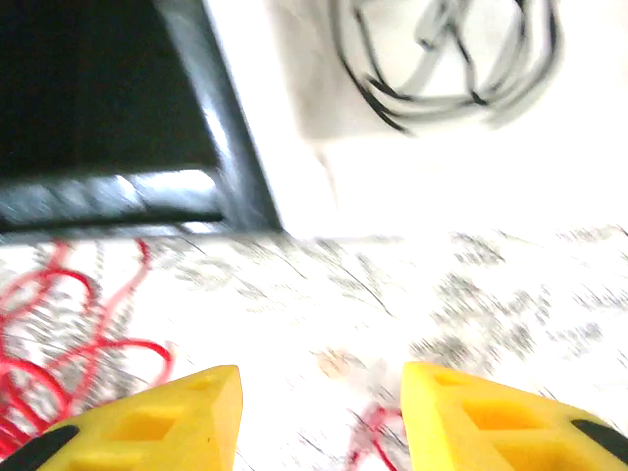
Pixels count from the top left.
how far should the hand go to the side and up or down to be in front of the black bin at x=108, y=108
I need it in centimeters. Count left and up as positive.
9.3, 5.1
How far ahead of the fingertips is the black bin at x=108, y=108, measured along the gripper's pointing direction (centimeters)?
10.8
